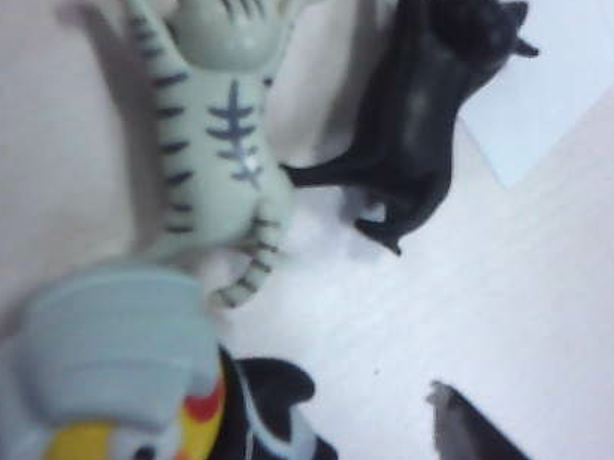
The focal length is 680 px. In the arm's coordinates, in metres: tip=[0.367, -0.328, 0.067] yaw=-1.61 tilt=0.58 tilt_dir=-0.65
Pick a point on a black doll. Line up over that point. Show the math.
Black doll: pixel (430, 123)
Going straight down, the gripper lands at: (174, 418)
Error right in the picture: about 0.051 m
Error up in the picture: about 0.042 m
Picture right, in the arm's axes = (cos(yaw), sin(yaw)) = (cos(-1.61), sin(-1.61)) = (-0.039, -0.999)
Picture up, in the arm's axes = (-sin(yaw), cos(yaw)) = (0.999, -0.039)
Move = error right * picture right + error up * picture up = 0.051 * (-0.039, -0.999) + 0.042 * (0.999, -0.039) = (0.040, -0.053) m
Goal = tip + move = (0.367, -0.328) + (0.040, -0.053) = (0.407, -0.381) m
Length of the move = sqrt(0.040^2 + (-0.053)^2) = 0.066 m
Lined up before moving (within 0.02 m)? 0.066 >= 0.02, so no
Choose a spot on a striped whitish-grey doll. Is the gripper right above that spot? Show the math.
Striped whitish-grey doll: pixel (215, 123)
Going straight down, the gripper lands at: (174, 418)
Error right in the picture: about 0.010 m
Error up in the picture: about 0.041 m
Picture right, in the arm's axes = (cos(yaw), sin(yaw)) = (cos(-1.61), sin(-1.61)) = (-0.039, -0.999)
Picture up, in the arm's axes = (-sin(yaw), cos(yaw)) = (0.999, -0.039)
Move = error right * picture right + error up * picture up = 0.010 * (-0.039, -0.999) + 0.041 * (0.999, -0.039) = (0.041, -0.012) m
Goal = tip + move = (0.367, -0.328) + (0.041, -0.012) = (0.408, -0.340) m
Length of the move = sqrt(0.041^2 + (-0.012)^2) = 0.043 m
Lined up (within 0.02 m)? 0.043 >= 0.02, so no
